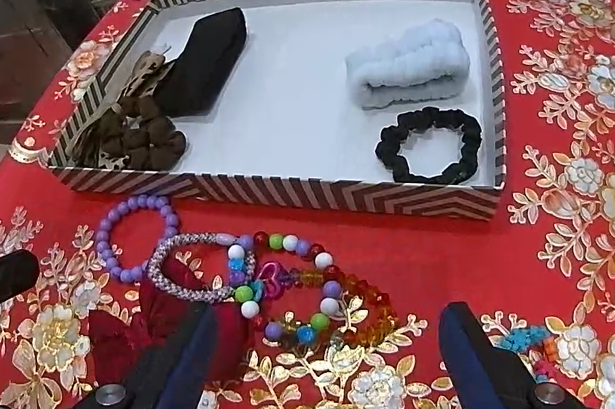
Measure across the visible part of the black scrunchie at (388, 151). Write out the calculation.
Actual size ≈ 6.3 cm
Edge pixels: (379, 142), (480, 148)
Apparent size = √((480 − 379)² + (148 − 142)²) = 101 px
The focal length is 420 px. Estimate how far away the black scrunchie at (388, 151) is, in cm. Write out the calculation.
Distance from the camera = focal length × actual size ÷ apparent size = 420 × 6.3 ÷ 101 = 26.2 cm
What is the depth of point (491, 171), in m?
0.232
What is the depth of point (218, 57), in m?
0.321
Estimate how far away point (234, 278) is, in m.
0.225
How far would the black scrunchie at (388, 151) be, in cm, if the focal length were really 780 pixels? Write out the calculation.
Distance from the camera = focal length × actual size ÷ apparent size = 780 × 6.3 ÷ 101 = 48.7 cm
